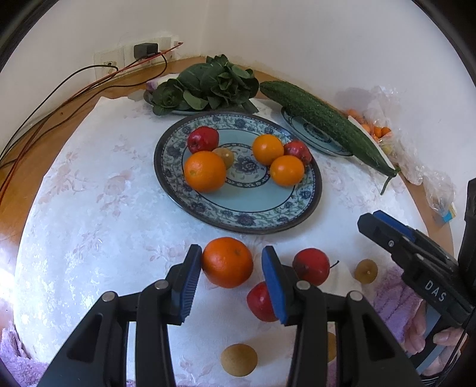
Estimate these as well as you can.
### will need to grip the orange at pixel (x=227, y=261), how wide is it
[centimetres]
3.2

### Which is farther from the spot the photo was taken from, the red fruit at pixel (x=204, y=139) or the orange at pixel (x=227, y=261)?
red fruit

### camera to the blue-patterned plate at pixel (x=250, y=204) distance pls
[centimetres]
16.3

